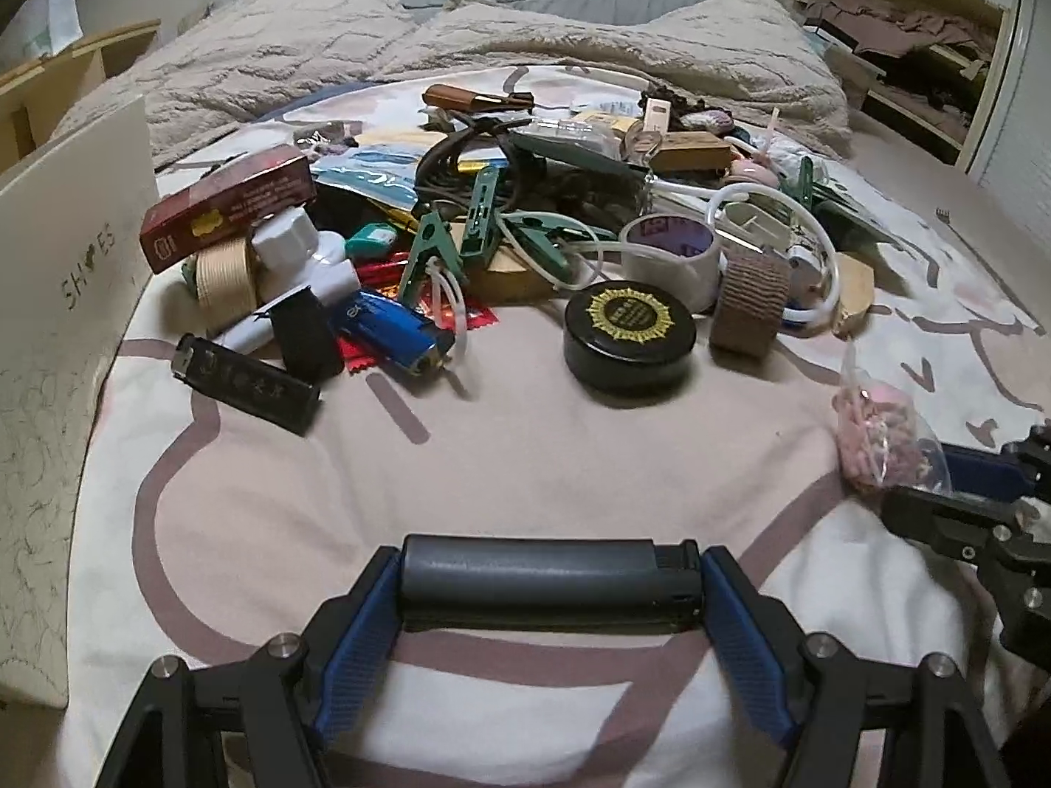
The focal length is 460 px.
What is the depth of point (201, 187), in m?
0.145
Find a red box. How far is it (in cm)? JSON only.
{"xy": [232, 209], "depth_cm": 14.7}
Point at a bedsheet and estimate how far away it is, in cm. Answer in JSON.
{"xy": [478, 461], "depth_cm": 13.7}
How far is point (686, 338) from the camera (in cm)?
15.2
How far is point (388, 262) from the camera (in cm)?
19.5
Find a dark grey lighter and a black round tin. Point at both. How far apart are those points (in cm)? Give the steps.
Dark grey lighter: at (546, 583), depth: about 10.3 cm
Black round tin: at (631, 336), depth: about 15.1 cm
Difference in the image plane: about 7.5 cm
Depth difference = 15.1 - 10.3 = 4.8 cm
Distance = sqrt(difference in the image plane^2 + depth difference^2) = sqrt(7.5^2 + 4.8^2) = 8.9 cm
